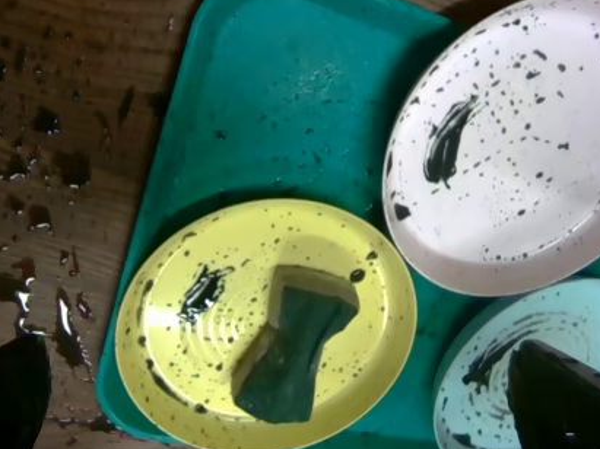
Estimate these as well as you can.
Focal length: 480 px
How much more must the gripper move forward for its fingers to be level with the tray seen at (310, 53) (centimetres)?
19.5 centimetres
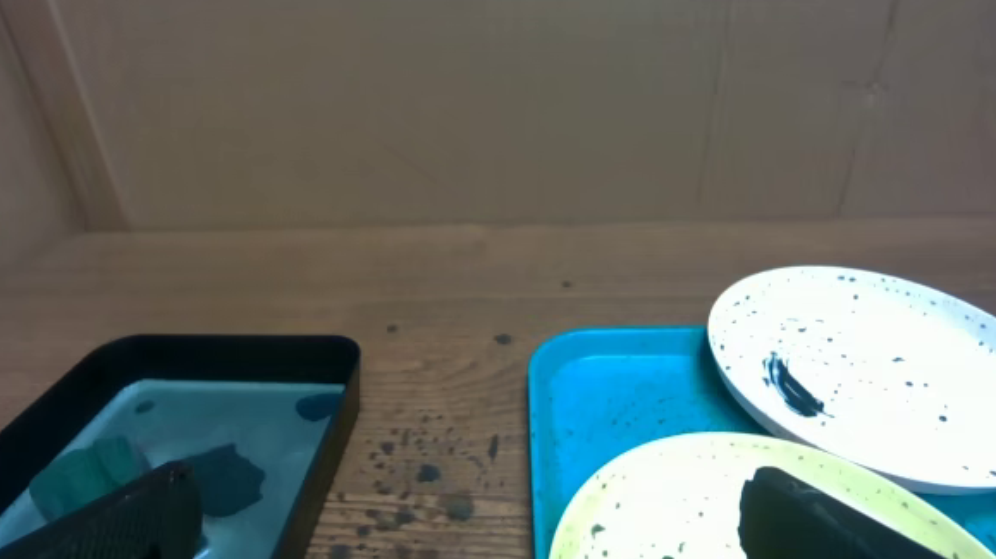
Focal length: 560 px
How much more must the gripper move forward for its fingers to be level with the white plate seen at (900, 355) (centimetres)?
23.1 centimetres
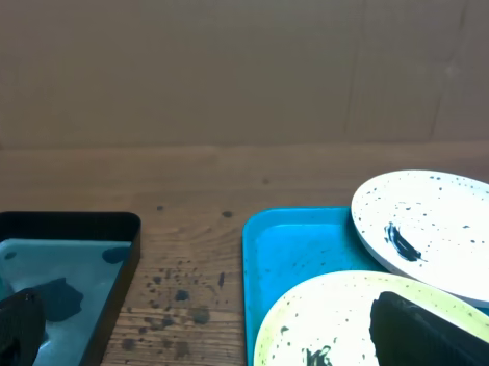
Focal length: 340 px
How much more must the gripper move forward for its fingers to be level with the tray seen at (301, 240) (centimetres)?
23.6 centimetres
